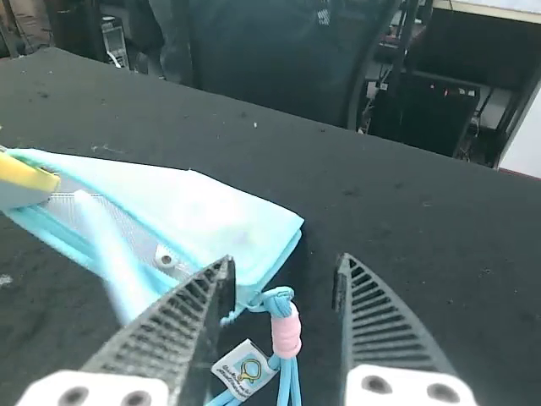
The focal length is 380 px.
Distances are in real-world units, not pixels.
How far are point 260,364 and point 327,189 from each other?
185 mm

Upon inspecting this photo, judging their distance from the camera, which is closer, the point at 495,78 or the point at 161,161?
the point at 161,161

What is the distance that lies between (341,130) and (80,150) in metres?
0.294

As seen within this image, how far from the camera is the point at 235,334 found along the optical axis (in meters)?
0.254

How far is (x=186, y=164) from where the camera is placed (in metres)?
0.399

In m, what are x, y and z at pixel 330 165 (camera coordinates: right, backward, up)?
(0.067, -0.399, 0.035)

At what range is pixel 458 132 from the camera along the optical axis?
4.565 ft

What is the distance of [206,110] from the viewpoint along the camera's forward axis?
1.601ft

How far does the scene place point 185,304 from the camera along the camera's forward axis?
104 mm

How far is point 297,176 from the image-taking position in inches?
15.15

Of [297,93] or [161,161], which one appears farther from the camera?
[297,93]

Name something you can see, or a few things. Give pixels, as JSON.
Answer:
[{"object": "zip cord", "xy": [287, 325]}]

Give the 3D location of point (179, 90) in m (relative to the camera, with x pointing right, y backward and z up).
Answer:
(-0.119, -0.531, 0.150)

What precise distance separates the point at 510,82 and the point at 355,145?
49.50 inches

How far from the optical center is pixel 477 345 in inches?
9.81

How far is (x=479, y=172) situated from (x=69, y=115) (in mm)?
475

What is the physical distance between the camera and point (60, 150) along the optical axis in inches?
16.50

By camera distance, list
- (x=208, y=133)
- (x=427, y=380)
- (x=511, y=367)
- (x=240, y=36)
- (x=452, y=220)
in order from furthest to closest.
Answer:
(x=240, y=36), (x=208, y=133), (x=452, y=220), (x=511, y=367), (x=427, y=380)
